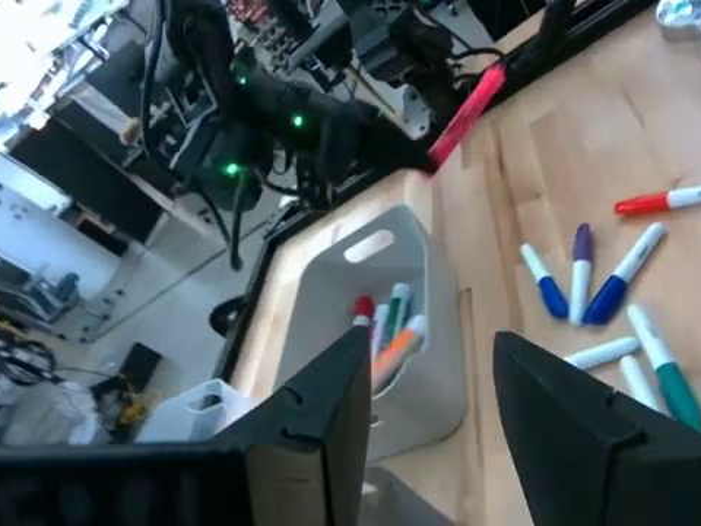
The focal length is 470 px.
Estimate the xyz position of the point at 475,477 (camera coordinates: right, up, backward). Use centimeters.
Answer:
(8.2, -14.1, -30.3)

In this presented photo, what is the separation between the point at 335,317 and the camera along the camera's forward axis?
471 millimetres

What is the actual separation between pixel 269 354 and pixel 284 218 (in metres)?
0.299

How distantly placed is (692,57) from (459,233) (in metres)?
0.257

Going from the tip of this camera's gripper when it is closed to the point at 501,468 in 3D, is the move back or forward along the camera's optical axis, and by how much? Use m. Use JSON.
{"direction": "forward", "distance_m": 0.186}

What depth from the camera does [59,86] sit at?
14.389ft

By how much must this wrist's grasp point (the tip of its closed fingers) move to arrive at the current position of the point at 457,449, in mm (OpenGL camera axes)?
(55, -111, -217)

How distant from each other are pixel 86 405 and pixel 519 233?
3.943 meters

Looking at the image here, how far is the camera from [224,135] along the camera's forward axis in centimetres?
39.9

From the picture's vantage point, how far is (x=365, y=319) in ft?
1.562

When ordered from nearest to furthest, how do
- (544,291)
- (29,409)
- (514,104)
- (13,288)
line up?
(544,291) → (514,104) → (29,409) → (13,288)

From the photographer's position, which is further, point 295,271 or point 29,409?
point 29,409

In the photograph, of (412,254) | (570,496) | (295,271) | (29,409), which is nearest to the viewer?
(570,496)

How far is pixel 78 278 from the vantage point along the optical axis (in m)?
4.976

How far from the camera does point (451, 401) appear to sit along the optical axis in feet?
1.092

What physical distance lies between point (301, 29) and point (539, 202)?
2.331 ft

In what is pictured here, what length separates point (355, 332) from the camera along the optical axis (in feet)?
0.340

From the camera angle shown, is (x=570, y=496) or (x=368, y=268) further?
(x=368, y=268)

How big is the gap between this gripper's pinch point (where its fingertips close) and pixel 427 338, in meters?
0.227

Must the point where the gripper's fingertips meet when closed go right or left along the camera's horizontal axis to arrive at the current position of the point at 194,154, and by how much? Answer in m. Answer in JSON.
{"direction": "left", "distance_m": 0.144}

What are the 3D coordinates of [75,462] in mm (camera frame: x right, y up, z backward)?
(-21, -15, -37)

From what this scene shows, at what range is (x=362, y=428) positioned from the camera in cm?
9.1

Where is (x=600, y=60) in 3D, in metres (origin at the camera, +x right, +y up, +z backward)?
(0.268, 0.217, -0.483)

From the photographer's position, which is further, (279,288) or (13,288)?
(13,288)

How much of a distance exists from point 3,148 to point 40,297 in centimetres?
136.8

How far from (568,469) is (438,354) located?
27.1 centimetres

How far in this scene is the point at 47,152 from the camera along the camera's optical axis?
4558 millimetres
